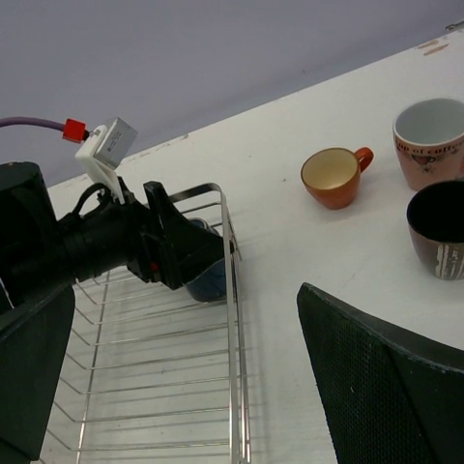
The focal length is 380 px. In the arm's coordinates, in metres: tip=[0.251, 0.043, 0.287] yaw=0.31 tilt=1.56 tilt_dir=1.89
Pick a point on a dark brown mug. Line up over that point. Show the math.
Dark brown mug: pixel (446, 213)
Spot straight below the gripper: (327, 428)
Offset right in the picture ≈ 0.154 m
Offset up in the picture ≈ 0.157 m
Picture right, in the arm's axes = (cos(yaw), sin(yaw)) = (cos(0.31), sin(0.31)) = (0.952, 0.305)
Picture up, in the arm's axes = (-sin(yaw), cos(yaw)) = (-0.305, 0.952)
Move = offset right × picture right + offset up × picture up = 0.154 × (0.952, 0.305) + 0.157 × (-0.305, 0.952) = (0.099, 0.196) m
New position = tip + move = (0.251, 0.043) + (0.099, 0.196) = (0.350, 0.239) m
Distance to move = √(0.099² + 0.196²) = 0.220 m
Lined up to begin with (within 0.02 m)? 0.220 ≥ 0.02, so no
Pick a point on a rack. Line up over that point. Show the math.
Rack: pixel (152, 391)
Spot straight below the gripper: (327, 428)
Offset right in the picture ≈ -0.188 m
Offset up in the picture ≈ 0.058 m
Picture right, in the arm's axes = (cos(yaw), sin(yaw)) = (cos(0.31), sin(0.31)) = (0.952, 0.305)
Picture up, in the arm's axes = (-sin(yaw), cos(yaw)) = (-0.305, 0.952)
Move = offset right × picture right + offset up × picture up = -0.188 × (0.952, 0.305) + 0.058 × (-0.305, 0.952) = (-0.197, -0.002) m
New position = tip + move = (0.251, 0.043) + (-0.197, -0.002) = (0.054, 0.041) m
Distance to move = √((-0.197)² + (-0.002)²) = 0.197 m
Lined up to begin with (within 0.02 m)? 0.197 ≥ 0.02, so no
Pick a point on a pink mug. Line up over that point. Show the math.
Pink mug: pixel (435, 132)
Spot straight below the gripper: (327, 428)
Offset right in the picture ≈ 0.178 m
Offset up in the picture ≈ 0.248 m
Picture right, in the arm's axes = (cos(yaw), sin(yaw)) = (cos(0.31), sin(0.31)) = (0.952, 0.305)
Picture up, in the arm's axes = (-sin(yaw), cos(yaw)) = (-0.305, 0.952)
Move = offset right × picture right + offset up × picture up = 0.178 × (0.952, 0.305) + 0.248 × (-0.305, 0.952) = (0.094, 0.290) m
New position = tip + move = (0.251, 0.043) + (0.094, 0.290) = (0.345, 0.333) m
Distance to move = √(0.094² + 0.290²) = 0.305 m
Lined up to begin with (within 0.02 m)? 0.305 ≥ 0.02, so no
